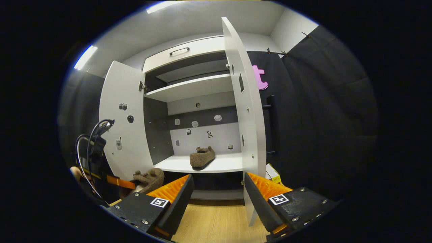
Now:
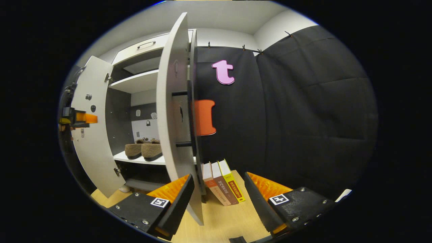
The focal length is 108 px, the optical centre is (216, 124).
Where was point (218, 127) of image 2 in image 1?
hidden
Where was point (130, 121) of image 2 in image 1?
[168, 130]
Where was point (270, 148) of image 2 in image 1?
[304, 150]
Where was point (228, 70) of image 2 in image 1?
[261, 75]
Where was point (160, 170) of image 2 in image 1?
[202, 178]
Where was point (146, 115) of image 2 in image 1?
[186, 124]
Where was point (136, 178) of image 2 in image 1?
hidden
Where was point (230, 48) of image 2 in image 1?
[256, 52]
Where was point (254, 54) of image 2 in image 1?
[280, 56]
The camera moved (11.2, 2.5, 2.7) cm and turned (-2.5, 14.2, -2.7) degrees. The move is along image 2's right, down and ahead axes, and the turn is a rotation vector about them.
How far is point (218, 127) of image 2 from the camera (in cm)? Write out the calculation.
In image 1: hidden, so can't triangulate
Estimated depth ≈ 88.2 cm
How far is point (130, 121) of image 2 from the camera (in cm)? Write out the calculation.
In image 1: (168, 130)
Lens distortion: too large to triangulate
Estimated depth ≈ 62.8 cm
